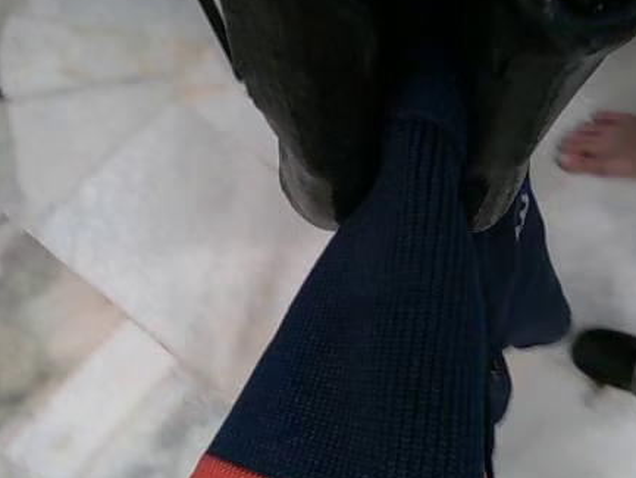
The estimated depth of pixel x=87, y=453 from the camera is eighty-seven centimetres.
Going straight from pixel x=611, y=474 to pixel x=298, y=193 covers seventy-eight centimetres.
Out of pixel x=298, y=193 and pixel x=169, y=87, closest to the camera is pixel x=298, y=193.
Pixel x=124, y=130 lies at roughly ninety-two centimetres from the camera.
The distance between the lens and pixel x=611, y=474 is seventy centimetres.
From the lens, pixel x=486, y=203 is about eight centimetres away.
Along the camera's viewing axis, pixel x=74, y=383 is eighty-nine centimetres out.
